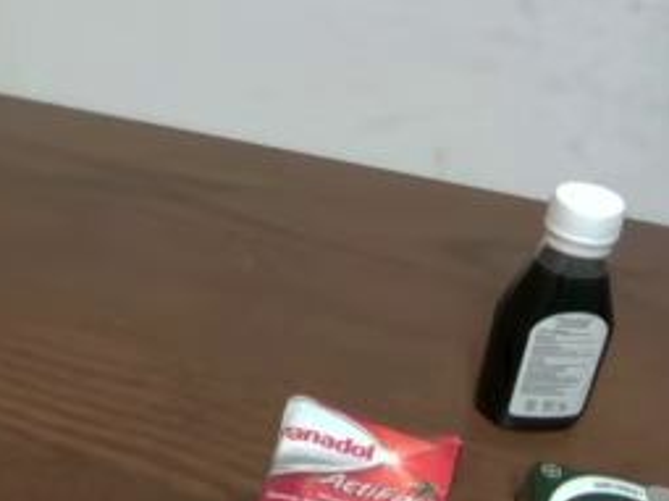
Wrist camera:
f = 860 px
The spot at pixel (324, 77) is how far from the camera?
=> ~24.0 in.
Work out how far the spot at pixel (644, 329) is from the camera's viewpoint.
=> ~18.9 in.
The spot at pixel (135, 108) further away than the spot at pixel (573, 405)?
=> Yes.
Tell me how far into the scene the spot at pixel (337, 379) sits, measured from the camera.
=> ~16.0 in.
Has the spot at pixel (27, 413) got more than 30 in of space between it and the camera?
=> No.
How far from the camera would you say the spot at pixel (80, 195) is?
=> ~21.4 in.
